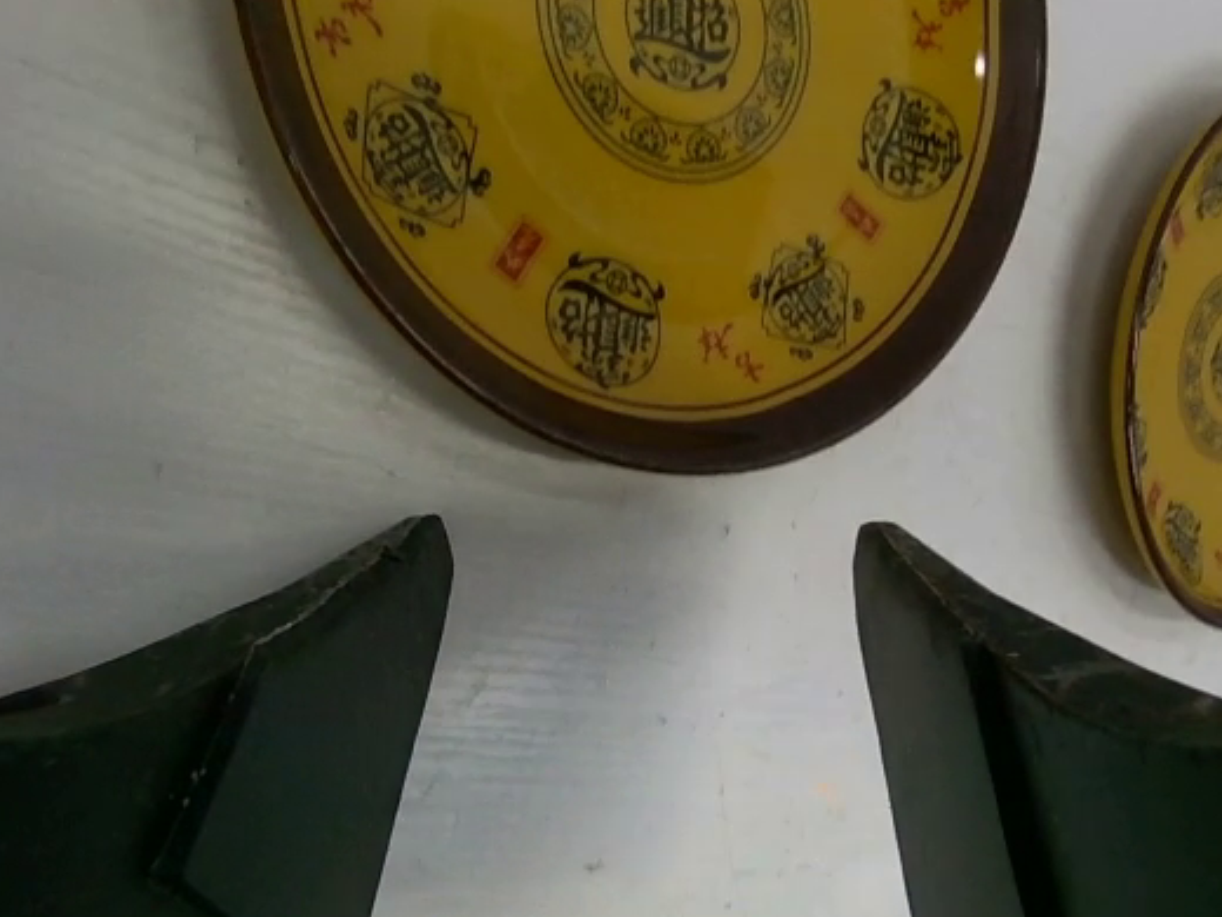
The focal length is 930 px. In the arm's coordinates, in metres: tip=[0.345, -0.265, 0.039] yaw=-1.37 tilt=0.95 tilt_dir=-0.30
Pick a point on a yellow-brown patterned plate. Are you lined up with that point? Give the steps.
Yellow-brown patterned plate: at (652, 123)
Going straight down, the gripper lands at: (585, 518)
Error right in the image ~ 0.010 m
Error up in the image ~ 0.069 m
Image right, in the arm's axes = (cos(yaw), sin(yaw)) = (cos(-1.37), sin(-1.37)) = (0.199, -0.980)
Image up, in the arm's axes = (-sin(yaw), cos(yaw)) = (0.980, 0.199)
Move = error right * image right + error up * image up = 0.010 * (0.199, -0.980) + 0.069 * (0.980, 0.199) = (0.070, 0.004) m
Goal = tip + move = (0.345, -0.265) + (0.070, 0.004) = (0.415, -0.261) m
Length of the move = sqrt(0.070**2 + 0.004**2) = 0.070 m
Lined up (within 0.02 m)? 0.070 >= 0.02, so no
